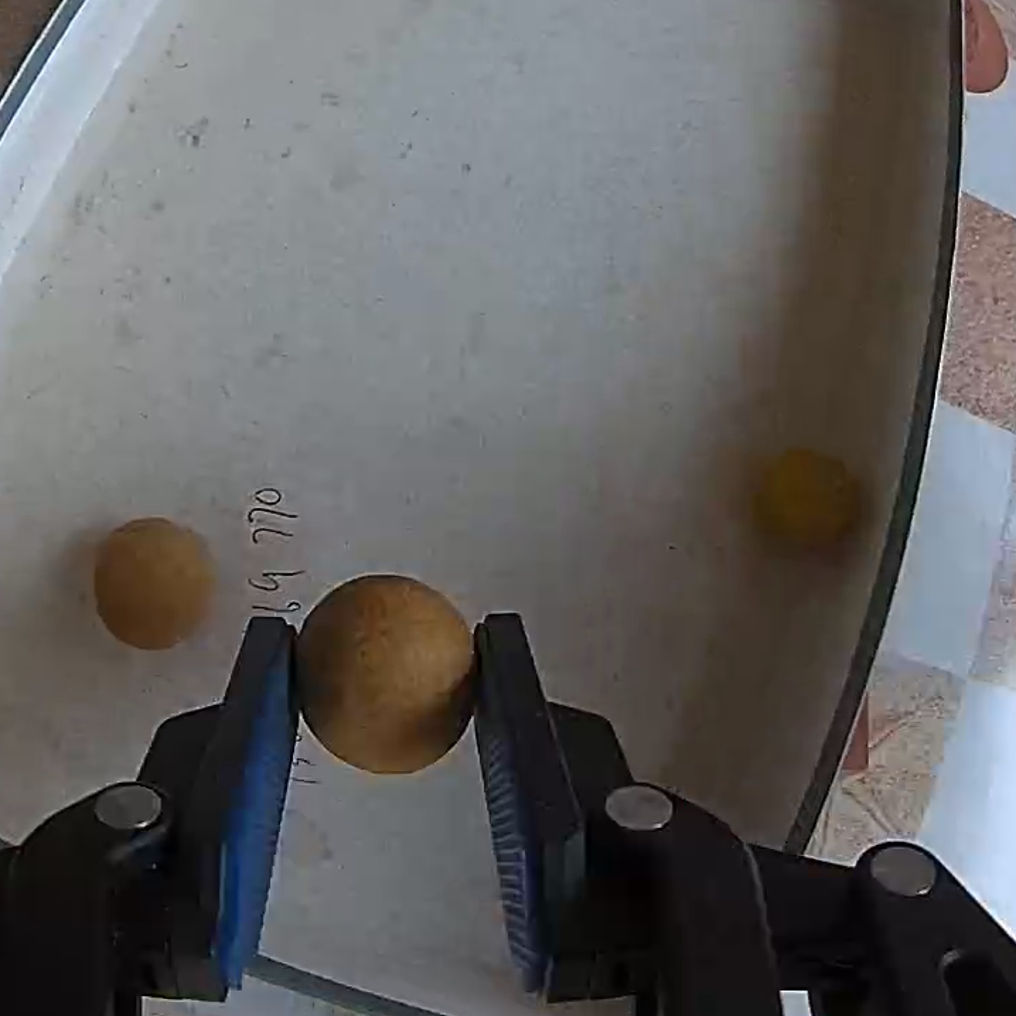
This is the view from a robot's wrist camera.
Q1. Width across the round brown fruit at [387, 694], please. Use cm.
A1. ~2.1 centimeters.

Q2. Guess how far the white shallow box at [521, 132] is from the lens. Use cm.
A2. ~20.5 centimeters.

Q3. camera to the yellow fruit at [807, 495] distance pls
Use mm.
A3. ~172 millimeters.

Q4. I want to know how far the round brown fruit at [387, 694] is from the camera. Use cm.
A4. ~10.3 centimeters.

